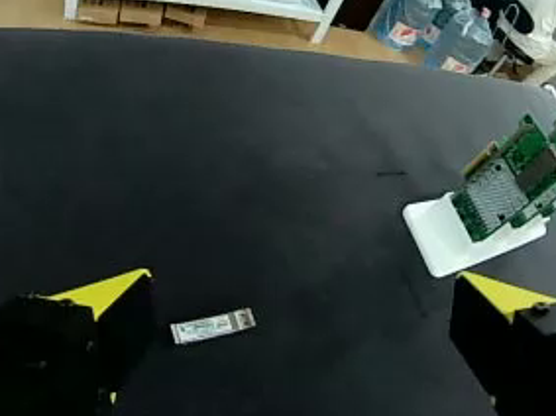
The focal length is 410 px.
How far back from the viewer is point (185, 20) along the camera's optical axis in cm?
153.5

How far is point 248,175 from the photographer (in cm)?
35.5

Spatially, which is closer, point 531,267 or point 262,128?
point 262,128

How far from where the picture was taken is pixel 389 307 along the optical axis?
33.6cm

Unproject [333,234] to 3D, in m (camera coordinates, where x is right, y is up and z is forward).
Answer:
(0.047, -0.023, 0.355)

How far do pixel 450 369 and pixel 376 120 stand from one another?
0.287m

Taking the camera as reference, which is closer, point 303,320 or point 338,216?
point 303,320

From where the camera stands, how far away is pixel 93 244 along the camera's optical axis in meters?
0.272

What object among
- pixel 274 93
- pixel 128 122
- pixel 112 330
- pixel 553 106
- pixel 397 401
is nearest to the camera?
pixel 112 330

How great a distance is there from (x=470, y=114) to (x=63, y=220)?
0.548m

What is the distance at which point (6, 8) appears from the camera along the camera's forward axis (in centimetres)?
124.8

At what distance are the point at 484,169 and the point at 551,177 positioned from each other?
0.221ft

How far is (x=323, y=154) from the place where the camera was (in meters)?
0.401

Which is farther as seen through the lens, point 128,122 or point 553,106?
point 553,106

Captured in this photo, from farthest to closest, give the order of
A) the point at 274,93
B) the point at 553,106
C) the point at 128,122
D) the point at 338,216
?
1. the point at 553,106
2. the point at 274,93
3. the point at 338,216
4. the point at 128,122

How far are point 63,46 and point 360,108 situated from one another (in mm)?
334

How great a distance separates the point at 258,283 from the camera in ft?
1.005

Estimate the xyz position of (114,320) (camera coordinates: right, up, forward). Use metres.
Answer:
(-0.038, -0.028, 0.091)

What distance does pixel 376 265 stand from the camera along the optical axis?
1.161 feet

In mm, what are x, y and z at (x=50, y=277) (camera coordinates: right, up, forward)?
(-152, -53, 247)

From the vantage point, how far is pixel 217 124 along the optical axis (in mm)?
371

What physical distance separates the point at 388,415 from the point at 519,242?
11.12 inches

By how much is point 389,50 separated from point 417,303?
2.013 m
